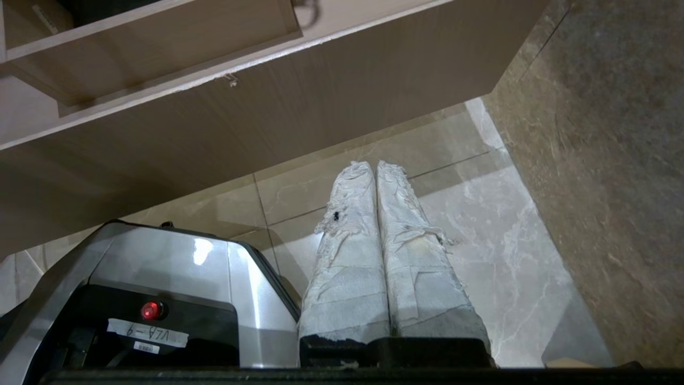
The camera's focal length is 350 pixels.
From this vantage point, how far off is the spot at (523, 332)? 67.2 centimetres
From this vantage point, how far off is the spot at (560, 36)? 55.1 centimetres
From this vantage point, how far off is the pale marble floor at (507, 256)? 71.1 centimetres
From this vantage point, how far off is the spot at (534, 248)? 71.0 centimetres
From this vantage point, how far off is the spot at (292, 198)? 79.0 centimetres
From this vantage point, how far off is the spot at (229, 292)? 50.5 centimetres
